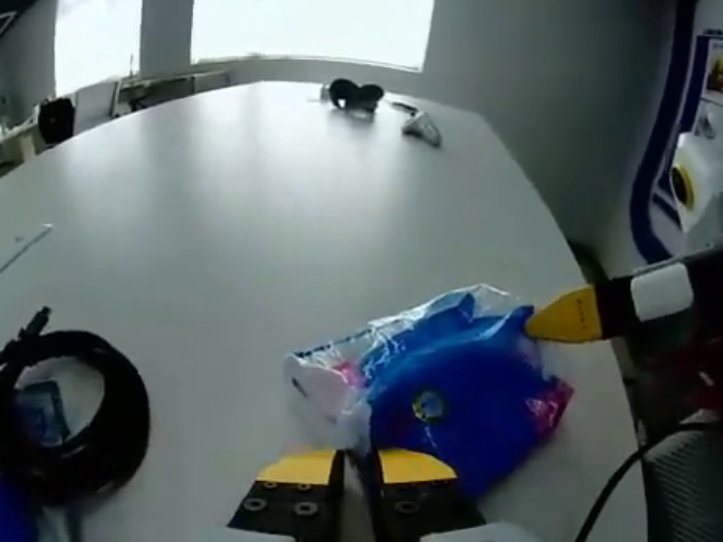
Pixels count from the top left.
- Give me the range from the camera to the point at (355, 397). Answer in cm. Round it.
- 13 cm
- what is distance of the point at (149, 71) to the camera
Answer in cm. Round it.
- 208 cm
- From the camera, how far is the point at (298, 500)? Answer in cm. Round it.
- 7 cm
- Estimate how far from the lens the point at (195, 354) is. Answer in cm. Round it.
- 16 cm
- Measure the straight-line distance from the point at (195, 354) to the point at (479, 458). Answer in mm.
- 153 mm
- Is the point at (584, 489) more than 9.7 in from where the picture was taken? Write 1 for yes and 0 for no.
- 0
